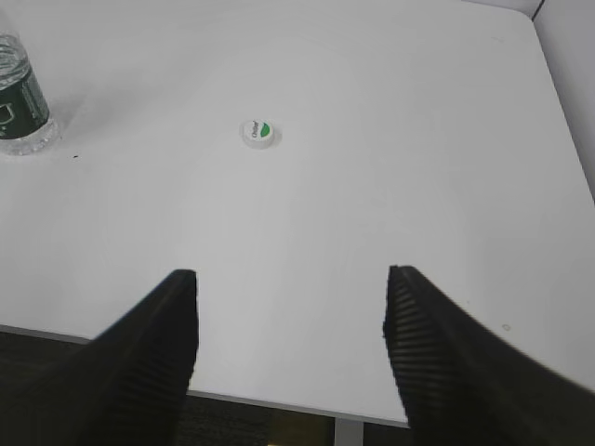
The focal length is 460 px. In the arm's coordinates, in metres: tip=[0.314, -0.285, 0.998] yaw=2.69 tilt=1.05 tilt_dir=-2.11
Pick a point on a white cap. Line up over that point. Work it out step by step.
White cap: at (257, 132)
Going straight down, the gripper lands at: (240, 439)
Error right in the image ≈ 0.000 m
Error up in the image ≈ 0.270 m
Image right, in the arm's axes = (cos(yaw), sin(yaw)) = (cos(2.69), sin(2.69)) = (-0.900, 0.436)
Image up, in the arm's axes = (-sin(yaw), cos(yaw)) = (-0.436, -0.900)
Move = error right × image right + error up × image up = 0.000 × (-0.900, 0.436) + 0.270 × (-0.436, -0.900) = (-0.118, -0.243) m
Target = tip + move = (0.314, -0.285) + (-0.118, -0.243) = (0.196, -0.528) m
Length of the move = √((-0.118)² + (-0.243)²) = 0.270 m
Already lined up (within 0.02 m)? 0.270 ≥ 0.02, so no
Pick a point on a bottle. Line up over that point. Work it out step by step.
Bottle: at (30, 129)
Going straight down, the gripper lands at: (240, 439)
Error right in the image ≈ -0.197 m
Error up in the image ≈ 0.240 m
Image right, in the arm's axes = (cos(yaw), sin(yaw)) = (cos(2.69), sin(2.69)) = (-0.900, 0.436)
Image up, in the arm's axes = (-sin(yaw), cos(yaw)) = (-0.436, -0.900)
Move = error right × image right + error up × image up = -0.197 × (-0.900, 0.436) + 0.240 × (-0.436, -0.900) = (0.073, -0.302) m
Target = tip + move = (0.314, -0.285) + (0.073, -0.302) = (0.387, -0.587) m
Length of the move = √(0.073² + (-0.302)²) = 0.311 m
Already lined up (within 0.02 m)? 0.311 ≥ 0.02, so no
